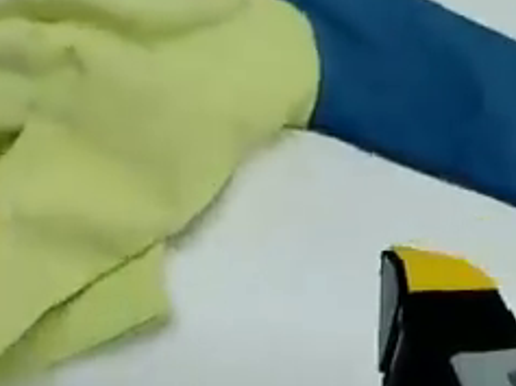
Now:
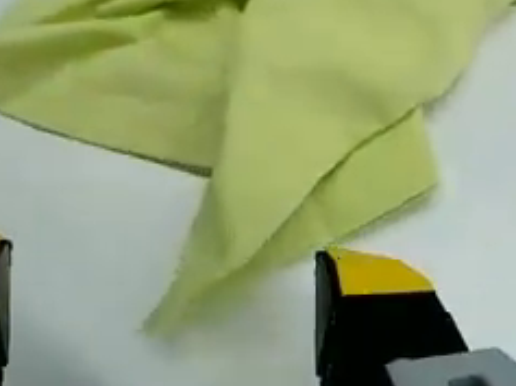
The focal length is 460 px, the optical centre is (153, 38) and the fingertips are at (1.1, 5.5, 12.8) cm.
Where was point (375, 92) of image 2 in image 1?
[109, 232]
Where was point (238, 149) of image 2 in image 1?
out of view
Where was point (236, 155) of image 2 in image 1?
out of view
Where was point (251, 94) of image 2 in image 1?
out of view
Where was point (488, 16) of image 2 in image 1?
[246, 145]
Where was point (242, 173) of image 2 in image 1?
out of view
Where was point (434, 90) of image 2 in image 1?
[174, 226]
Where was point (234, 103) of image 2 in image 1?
out of view
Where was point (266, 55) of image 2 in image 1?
[13, 201]
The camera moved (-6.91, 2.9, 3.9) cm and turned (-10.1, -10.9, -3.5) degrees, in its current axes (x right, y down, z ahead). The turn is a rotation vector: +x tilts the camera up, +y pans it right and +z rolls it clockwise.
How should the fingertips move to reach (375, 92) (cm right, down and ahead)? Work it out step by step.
In image 1: (109, 232)
Lens distortion: too large to triangulate
Depth: about 15.4 cm
Right of the camera: about 8.1 cm
Down from the camera: about 2.0 cm
From the fingertips = (right, down, depth) - fingertips = (8.1, 2.0, 15.4) - (1.1, 5.5, 12.8) = (7.0, -3.5, 2.6) cm
Would closing now pinch that exact spot? no
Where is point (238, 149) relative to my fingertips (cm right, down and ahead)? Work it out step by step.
In image 1: out of view, so can't triangulate
Depth: about 13.8 cm
Right of the camera = (x - centre x) * depth / focal length = (238 - 153) * 13.8 / 460 = 2.5 cm
Down from the camera = (y - centre y) * depth / focal length = (149 - 38) * 13.8 / 460 = 3.3 cm
From the fingertips = (right, down, depth) - fingertips = (2.5, 3.3, 13.8) - (1.1, 5.5, 12.8) = (1.4, -2.2, 1.0) cm
Would closing now pinch that exact spot? no
